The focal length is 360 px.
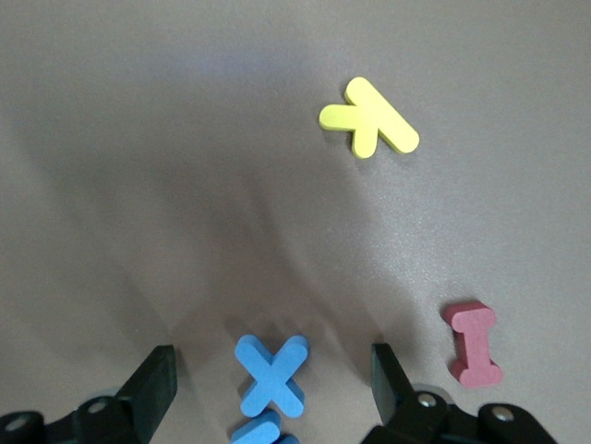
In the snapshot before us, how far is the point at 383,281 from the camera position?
14.1 centimetres

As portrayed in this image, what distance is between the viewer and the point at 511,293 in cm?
14.0

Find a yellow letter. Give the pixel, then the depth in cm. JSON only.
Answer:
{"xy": [368, 129], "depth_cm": 12.9}

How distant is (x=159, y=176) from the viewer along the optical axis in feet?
0.451

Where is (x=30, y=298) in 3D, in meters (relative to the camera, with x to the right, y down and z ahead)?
(-0.109, 0.030, 0.144)

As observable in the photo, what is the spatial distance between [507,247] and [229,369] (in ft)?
0.397

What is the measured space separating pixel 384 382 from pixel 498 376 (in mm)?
48

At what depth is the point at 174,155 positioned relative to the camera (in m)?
0.137

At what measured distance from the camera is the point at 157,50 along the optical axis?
132 mm

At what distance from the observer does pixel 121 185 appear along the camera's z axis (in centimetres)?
13.8

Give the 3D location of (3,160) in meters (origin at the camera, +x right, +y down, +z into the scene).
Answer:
(-0.114, -0.024, 0.138)

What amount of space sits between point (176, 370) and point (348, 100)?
127 millimetres

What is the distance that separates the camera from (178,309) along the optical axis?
14.4 centimetres

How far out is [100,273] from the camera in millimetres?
142

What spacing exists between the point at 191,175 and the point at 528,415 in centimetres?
13.2
